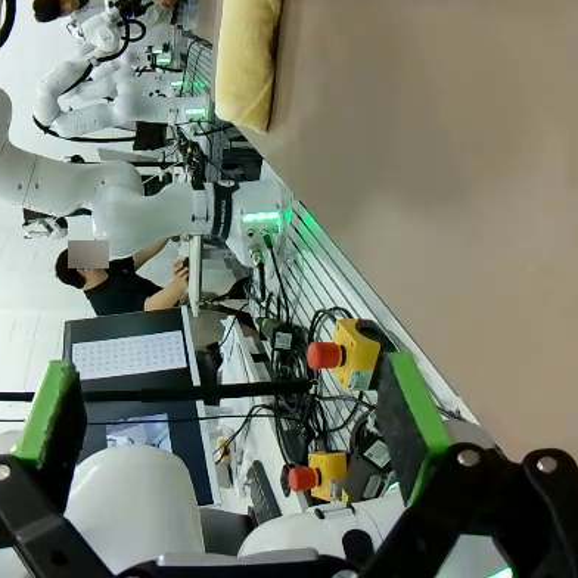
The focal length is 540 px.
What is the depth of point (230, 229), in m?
1.127
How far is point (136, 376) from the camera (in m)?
1.324
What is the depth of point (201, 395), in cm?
82.2
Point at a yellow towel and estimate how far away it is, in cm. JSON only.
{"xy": [251, 47], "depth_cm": 67.5}
